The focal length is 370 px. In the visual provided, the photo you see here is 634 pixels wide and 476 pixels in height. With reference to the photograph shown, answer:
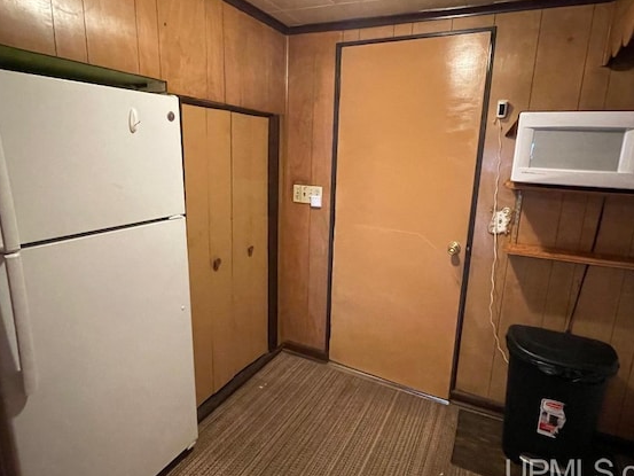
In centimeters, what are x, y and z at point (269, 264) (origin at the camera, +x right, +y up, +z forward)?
(-34, -19, 270)

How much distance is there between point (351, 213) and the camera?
98.4 inches

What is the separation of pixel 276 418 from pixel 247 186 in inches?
56.2

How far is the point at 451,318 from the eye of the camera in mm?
2282

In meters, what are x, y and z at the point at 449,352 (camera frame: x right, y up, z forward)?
(0.84, -0.73, 2.33)

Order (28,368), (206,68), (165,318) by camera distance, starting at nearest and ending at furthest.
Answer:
1. (28,368)
2. (165,318)
3. (206,68)

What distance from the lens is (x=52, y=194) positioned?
3.81 ft

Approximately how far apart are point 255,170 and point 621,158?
6.27 ft

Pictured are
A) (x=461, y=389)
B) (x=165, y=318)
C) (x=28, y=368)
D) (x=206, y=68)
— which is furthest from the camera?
(x=461, y=389)

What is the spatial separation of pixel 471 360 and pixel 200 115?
2.13 m

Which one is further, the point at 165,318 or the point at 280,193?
the point at 280,193

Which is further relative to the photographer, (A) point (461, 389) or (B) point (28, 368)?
(A) point (461, 389)

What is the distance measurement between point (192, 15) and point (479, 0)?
1465 millimetres

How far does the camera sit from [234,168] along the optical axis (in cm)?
222

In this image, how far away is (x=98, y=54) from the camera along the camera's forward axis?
1.44 m

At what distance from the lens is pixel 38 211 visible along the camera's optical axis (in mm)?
1136

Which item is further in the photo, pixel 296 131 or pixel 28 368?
pixel 296 131

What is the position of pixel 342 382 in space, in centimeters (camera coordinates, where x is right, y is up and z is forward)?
(18, -101, 261)

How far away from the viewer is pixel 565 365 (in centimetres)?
168

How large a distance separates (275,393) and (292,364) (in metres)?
0.36

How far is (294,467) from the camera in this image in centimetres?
191

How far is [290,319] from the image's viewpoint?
2.92 metres

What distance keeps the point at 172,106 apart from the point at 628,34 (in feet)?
6.09
